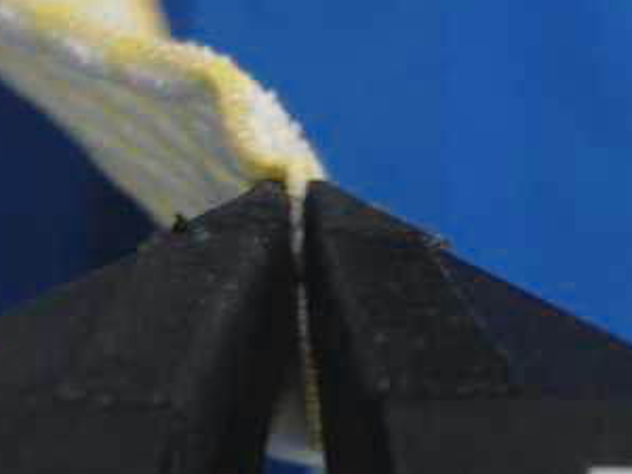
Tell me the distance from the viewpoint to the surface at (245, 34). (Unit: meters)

0.316 meters

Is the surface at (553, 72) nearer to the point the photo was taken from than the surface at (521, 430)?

no

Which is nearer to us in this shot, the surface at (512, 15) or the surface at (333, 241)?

the surface at (333, 241)

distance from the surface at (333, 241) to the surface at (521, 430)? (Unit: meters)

0.047 meters

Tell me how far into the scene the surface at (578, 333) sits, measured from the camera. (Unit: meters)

0.108 meters

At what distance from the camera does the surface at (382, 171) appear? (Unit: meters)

0.309 meters

